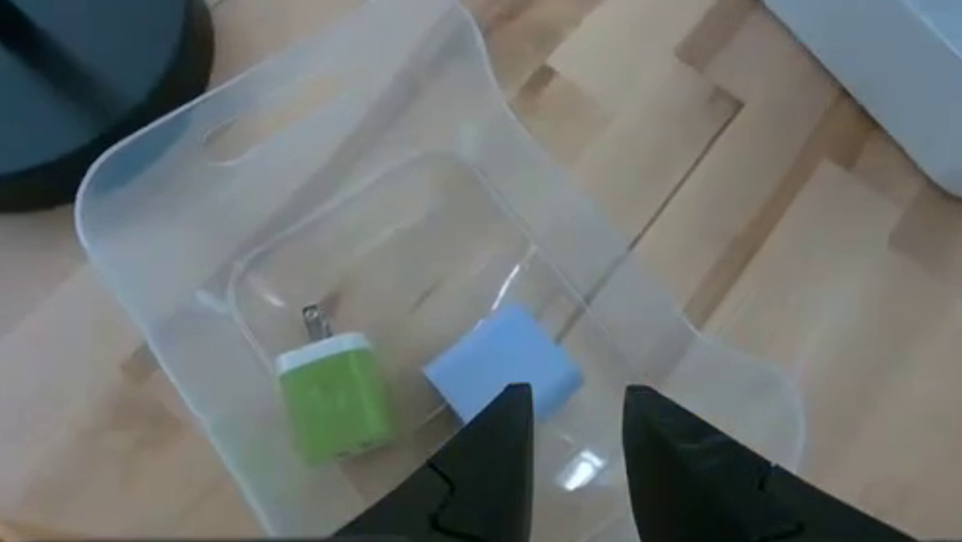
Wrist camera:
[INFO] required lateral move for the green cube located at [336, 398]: Left
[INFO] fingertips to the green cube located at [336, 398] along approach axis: 9.1 centimetres
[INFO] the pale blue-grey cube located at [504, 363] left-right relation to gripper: Left
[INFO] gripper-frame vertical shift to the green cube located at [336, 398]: 4.7 centimetres down
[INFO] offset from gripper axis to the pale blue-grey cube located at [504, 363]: 1.8 centimetres to the left, 4.1 centimetres down
